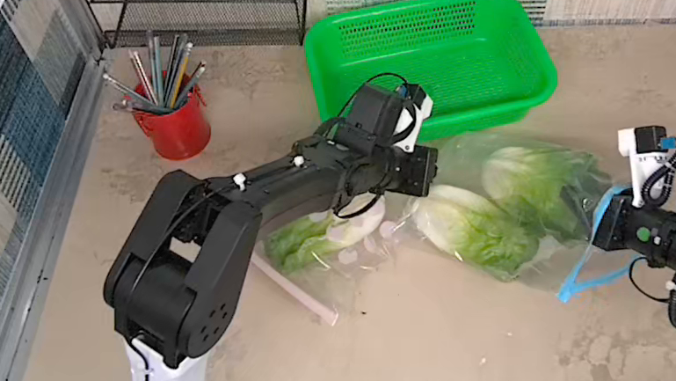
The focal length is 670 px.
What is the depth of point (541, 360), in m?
0.859
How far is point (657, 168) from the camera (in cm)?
75.3
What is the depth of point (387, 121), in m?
0.800
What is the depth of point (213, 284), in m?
0.515
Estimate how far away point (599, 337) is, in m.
0.880
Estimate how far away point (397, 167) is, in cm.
85.0
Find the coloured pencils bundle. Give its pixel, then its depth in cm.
(175, 84), 102.4 cm
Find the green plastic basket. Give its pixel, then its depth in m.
(472, 56), 1.190 m
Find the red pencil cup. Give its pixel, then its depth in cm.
(181, 133), 106.0 cm
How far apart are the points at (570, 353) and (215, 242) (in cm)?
54.6
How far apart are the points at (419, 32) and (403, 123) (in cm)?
34.5
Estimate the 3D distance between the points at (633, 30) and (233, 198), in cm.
90.8
